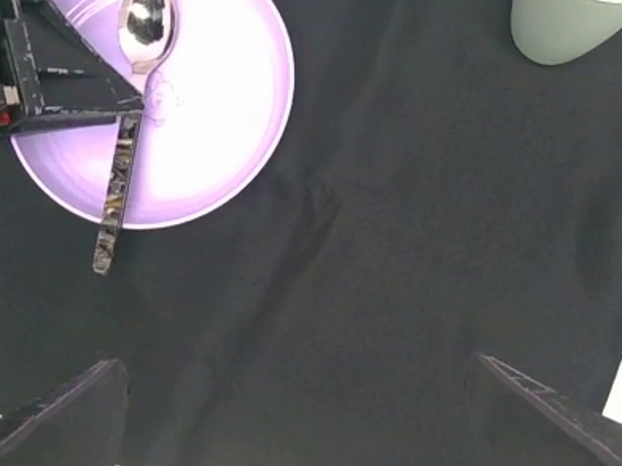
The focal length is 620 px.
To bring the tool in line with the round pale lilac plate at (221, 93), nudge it left.
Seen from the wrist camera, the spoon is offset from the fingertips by 10.5 centimetres left.
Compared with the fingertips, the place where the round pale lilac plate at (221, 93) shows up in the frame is higher.
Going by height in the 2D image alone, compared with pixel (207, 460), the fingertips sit higher.
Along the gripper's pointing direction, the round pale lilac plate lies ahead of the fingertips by 30.3 centimetres.
